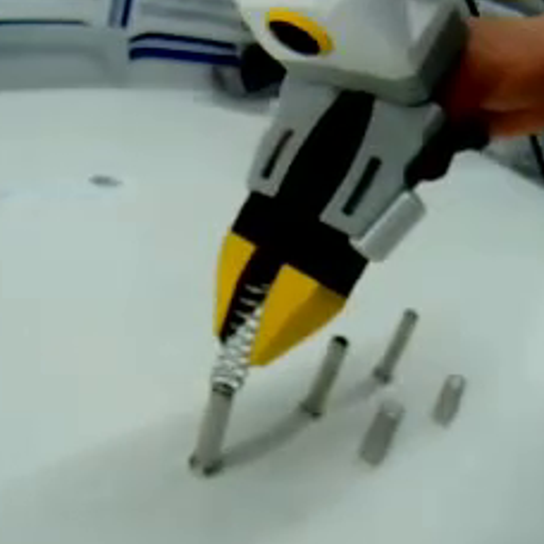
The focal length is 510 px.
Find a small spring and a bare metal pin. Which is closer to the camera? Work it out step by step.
Small spring: pixel (235, 361), depth ≈ 22.4 cm
Bare metal pin: pixel (409, 318), depth ≈ 33.7 cm
Compare the depths: 22.4 < 33.7
Closer: small spring
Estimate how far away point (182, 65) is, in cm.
229.2
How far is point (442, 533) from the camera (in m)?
0.261
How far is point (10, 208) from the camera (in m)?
0.458
